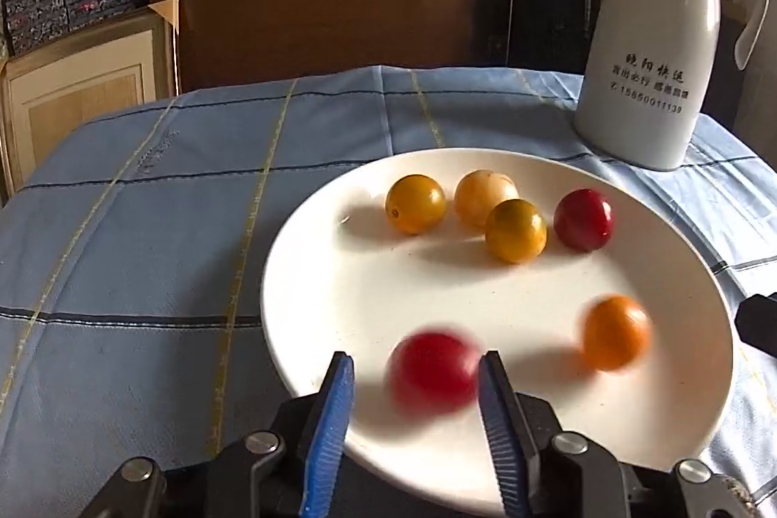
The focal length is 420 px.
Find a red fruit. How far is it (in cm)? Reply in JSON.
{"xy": [582, 216], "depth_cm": 25.1}
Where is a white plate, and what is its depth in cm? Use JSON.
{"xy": [350, 284], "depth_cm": 23.1}
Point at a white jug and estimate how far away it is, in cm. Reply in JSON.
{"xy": [651, 58], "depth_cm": 32.3}
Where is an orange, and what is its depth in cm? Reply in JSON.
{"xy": [617, 330], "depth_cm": 17.4}
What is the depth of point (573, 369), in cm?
19.8
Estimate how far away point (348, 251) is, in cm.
24.6
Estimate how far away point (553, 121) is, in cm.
44.4
